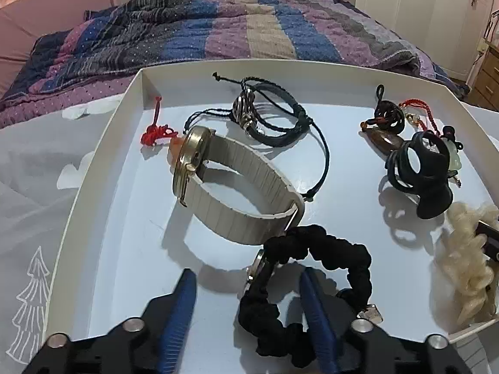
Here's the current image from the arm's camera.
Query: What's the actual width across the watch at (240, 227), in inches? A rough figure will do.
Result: ~3 inches.
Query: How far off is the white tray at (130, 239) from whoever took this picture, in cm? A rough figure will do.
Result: ~15 centimeters.
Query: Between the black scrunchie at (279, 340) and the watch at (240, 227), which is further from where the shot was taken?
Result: The watch.
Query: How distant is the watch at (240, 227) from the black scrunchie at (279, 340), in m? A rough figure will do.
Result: ~0.05 meters.
